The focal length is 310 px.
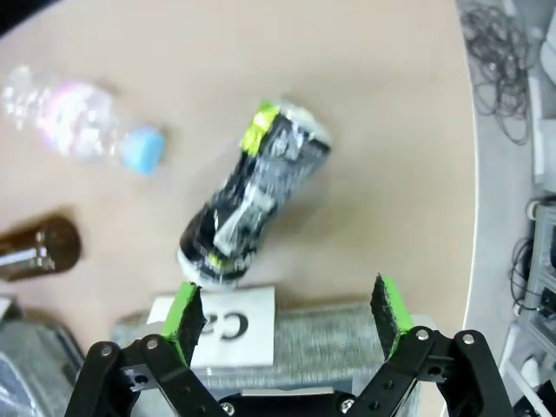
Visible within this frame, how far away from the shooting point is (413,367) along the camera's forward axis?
0.083 meters

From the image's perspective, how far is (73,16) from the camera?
0.215 meters

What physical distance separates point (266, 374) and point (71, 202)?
23.2cm

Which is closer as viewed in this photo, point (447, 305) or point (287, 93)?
point (287, 93)

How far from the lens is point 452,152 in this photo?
23.5cm

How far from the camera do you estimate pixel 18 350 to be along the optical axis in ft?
0.738

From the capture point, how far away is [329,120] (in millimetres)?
234

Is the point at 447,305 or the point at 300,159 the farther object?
the point at 447,305

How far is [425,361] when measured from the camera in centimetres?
8.9

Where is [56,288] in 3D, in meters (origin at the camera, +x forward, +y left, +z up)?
(0.283, 0.243, -0.081)

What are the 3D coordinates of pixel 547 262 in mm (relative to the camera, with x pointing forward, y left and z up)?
(1013, -1174, -210)

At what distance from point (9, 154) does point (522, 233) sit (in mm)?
1621

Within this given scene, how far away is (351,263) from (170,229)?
0.511 ft

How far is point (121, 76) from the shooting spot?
23.0 cm

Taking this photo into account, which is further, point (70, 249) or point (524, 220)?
point (524, 220)

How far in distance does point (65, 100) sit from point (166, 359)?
0.210m

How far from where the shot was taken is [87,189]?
0.255 meters

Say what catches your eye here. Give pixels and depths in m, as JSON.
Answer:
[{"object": "dark can", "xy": [256, 195], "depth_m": 0.206}]
